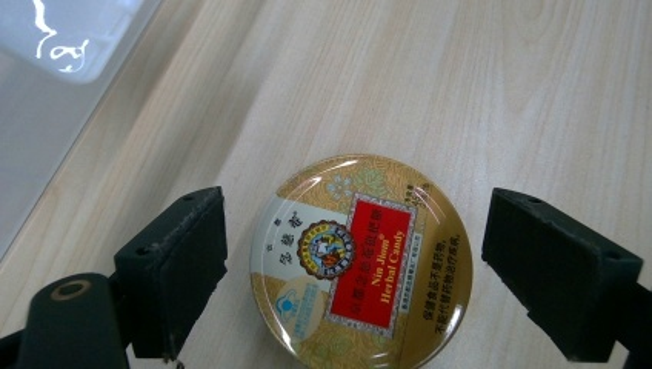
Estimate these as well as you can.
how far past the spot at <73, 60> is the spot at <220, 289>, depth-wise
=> 3.9cm
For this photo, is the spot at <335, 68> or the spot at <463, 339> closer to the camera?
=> The spot at <463, 339>
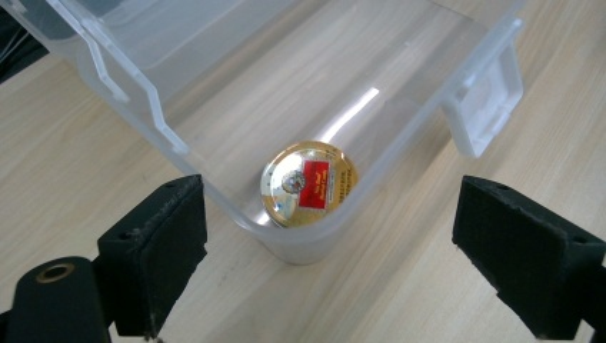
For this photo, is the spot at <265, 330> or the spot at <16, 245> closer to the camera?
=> The spot at <265, 330>
